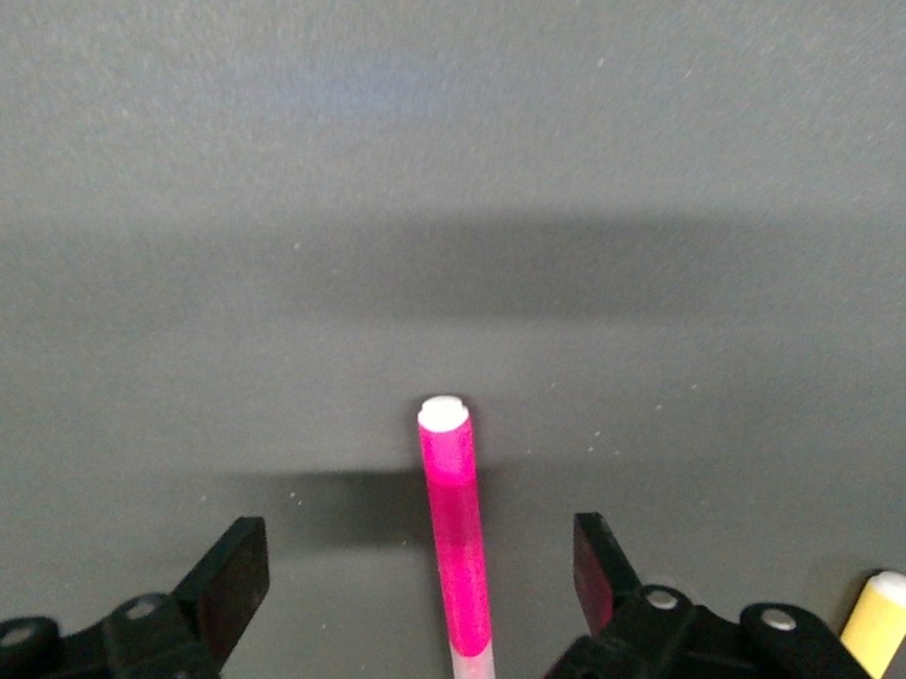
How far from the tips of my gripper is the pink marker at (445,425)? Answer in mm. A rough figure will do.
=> Around 39 mm
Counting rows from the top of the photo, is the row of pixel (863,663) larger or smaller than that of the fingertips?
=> Larger
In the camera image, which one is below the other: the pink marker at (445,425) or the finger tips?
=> The finger tips
